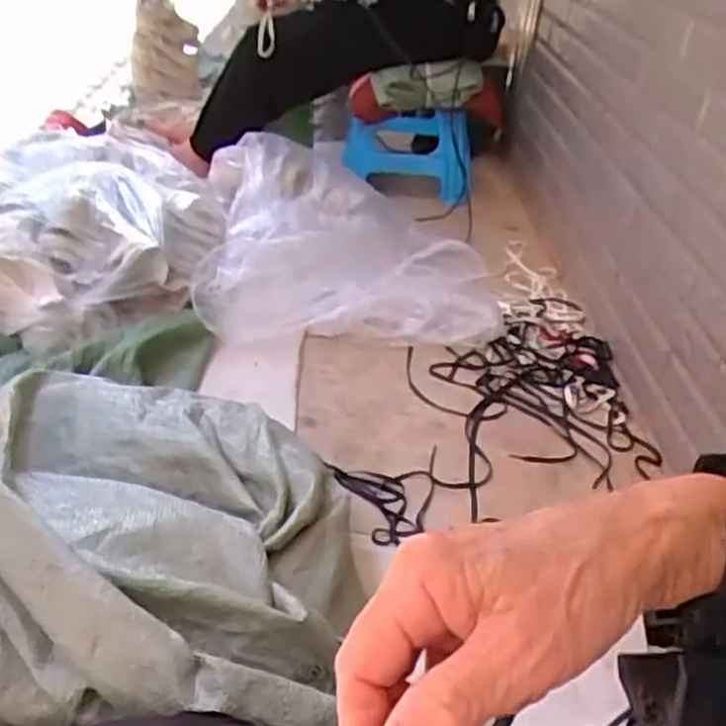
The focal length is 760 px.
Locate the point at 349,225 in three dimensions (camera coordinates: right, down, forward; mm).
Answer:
(-27, -277, 1524)

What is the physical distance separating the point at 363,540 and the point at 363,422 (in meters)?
0.269

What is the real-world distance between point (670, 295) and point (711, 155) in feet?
0.670

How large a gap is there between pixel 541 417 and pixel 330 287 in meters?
0.450

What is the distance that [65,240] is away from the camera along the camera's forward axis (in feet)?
4.225

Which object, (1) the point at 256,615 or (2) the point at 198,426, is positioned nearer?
(1) the point at 256,615

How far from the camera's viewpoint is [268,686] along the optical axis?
1.804 feet

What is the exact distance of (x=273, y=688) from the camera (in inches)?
21.70

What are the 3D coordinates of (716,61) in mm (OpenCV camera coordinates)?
(464, -395, 995)

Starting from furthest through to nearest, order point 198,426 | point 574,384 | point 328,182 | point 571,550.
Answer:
point 328,182, point 574,384, point 198,426, point 571,550

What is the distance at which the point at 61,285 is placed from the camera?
1224mm

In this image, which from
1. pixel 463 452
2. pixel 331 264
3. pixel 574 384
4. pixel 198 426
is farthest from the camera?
pixel 331 264

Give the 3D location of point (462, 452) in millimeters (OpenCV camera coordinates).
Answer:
(147, 132, 1123)

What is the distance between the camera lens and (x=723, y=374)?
0.942 m

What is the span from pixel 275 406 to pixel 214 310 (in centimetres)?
19.6

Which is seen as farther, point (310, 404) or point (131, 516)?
point (310, 404)

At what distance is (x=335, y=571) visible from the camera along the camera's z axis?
0.736m

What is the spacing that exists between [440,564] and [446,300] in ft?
3.803

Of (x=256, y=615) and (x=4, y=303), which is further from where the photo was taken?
(x=4, y=303)

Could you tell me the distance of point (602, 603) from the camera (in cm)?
23.6

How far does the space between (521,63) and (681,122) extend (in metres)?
1.345

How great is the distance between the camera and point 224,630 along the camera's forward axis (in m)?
0.618

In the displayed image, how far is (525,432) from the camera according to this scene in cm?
115.9
